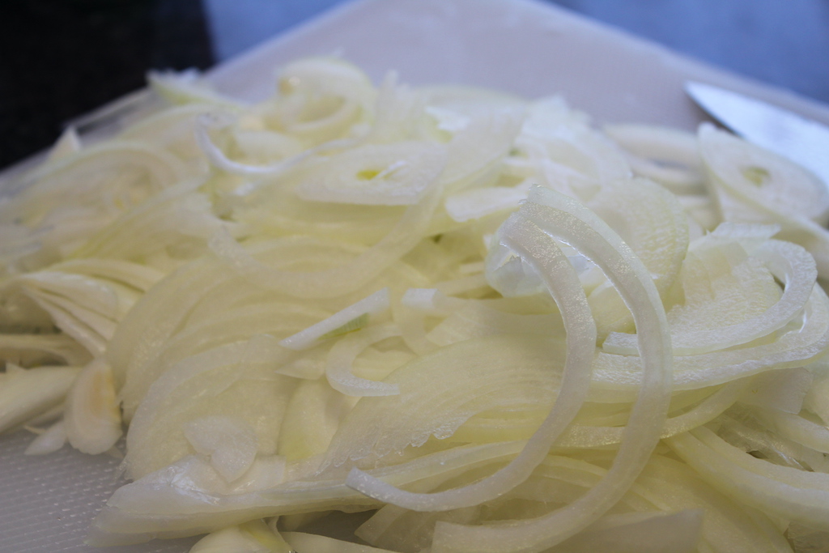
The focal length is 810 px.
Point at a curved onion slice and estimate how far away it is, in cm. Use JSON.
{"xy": [753, 326], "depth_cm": 14.0}
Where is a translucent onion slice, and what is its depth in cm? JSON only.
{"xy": [257, 498], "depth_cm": 14.1}
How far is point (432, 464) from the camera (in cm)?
13.7
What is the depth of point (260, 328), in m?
0.165
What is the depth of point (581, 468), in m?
0.137
